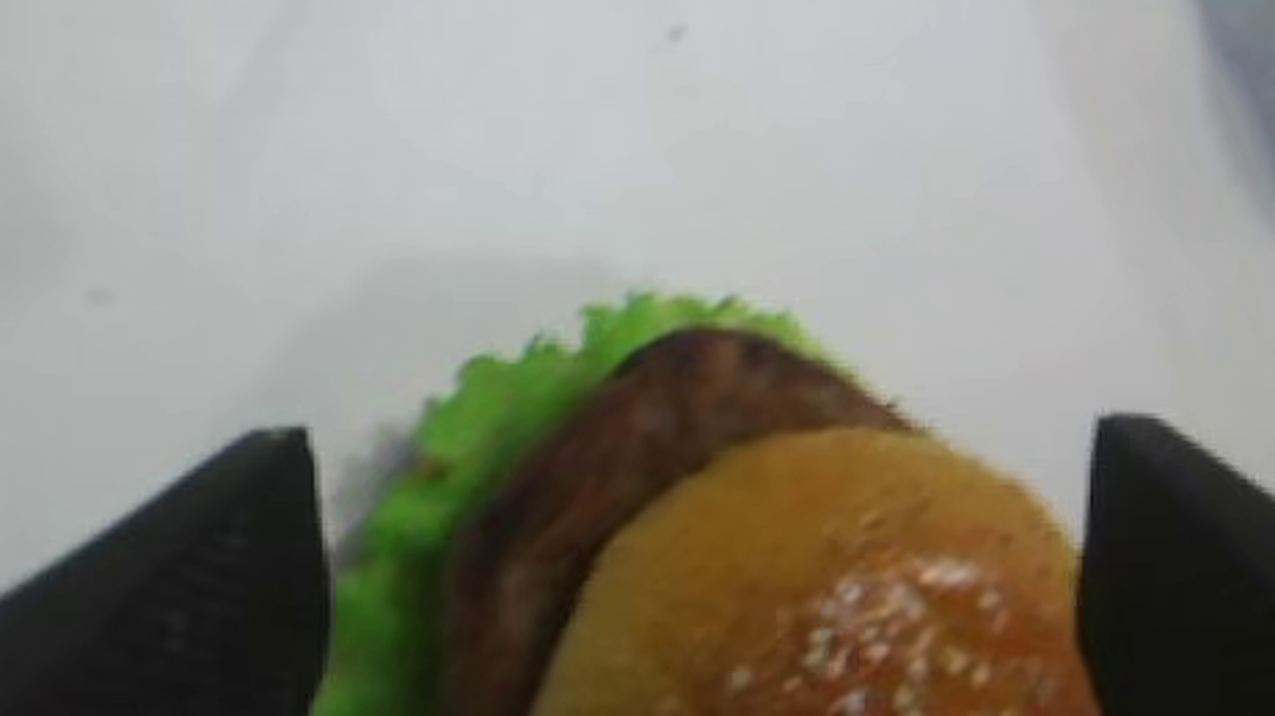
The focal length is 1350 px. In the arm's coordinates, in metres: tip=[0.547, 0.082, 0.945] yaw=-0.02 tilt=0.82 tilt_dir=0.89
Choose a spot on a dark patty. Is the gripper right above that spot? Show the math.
Dark patty: pixel (607, 458)
Going straight down, the gripper lands at: (400, 575)
Offset right in the image ≈ 0.021 m
Offset up in the image ≈ 0.015 m
Image right, in the arm's axes = (cos(yaw), sin(yaw)) = (cos(-0.02), sin(-0.02)) = (1.000, -0.020)
Image up, in the arm's axes = (-sin(yaw), cos(yaw)) = (0.020, 1.000)
Move = offset right × image right + offset up × image up = 0.021 × (1.000, -0.020) + 0.015 × (0.020, 1.000) = (0.021, 0.015) m
New position = tip + move = (0.547, 0.082) + (0.021, 0.015) = (0.568, 0.097) m
Length of the move = √(0.021² + 0.015²) = 0.026 m
Lined up (within 0.02 m)? 0.026 ≥ 0.02, so no
